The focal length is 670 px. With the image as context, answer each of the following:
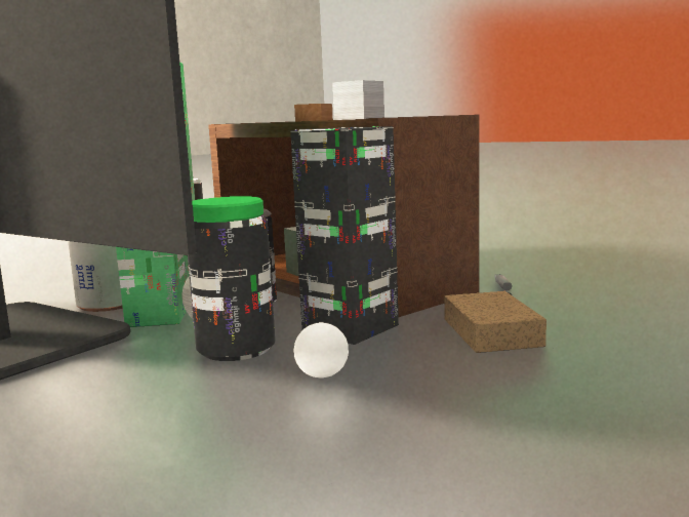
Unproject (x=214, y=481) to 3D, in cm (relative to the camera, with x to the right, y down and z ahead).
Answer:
(-7.7, 13.3, 40.4)

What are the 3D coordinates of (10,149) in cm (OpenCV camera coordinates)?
(-30.0, -9.8, 61.5)

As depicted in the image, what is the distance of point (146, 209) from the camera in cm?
51.9

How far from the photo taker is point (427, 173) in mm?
719

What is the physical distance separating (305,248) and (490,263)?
15.58 inches

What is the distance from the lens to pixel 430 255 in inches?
29.08

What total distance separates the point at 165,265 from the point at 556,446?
451mm

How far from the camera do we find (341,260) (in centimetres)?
62.7

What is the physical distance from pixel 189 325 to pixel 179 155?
283mm

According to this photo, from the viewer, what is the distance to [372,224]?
2.098ft

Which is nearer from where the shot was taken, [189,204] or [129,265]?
[189,204]

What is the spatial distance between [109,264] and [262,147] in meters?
0.284

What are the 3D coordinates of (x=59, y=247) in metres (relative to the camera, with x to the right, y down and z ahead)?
(-0.519, -0.020, 1.245)

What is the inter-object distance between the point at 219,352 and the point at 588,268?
0.541 meters

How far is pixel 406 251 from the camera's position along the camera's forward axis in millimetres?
714

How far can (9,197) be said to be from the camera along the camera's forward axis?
0.632 m

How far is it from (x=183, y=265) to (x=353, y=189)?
260 millimetres

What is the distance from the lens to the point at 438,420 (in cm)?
47.0

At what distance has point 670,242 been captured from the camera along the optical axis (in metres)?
1.054
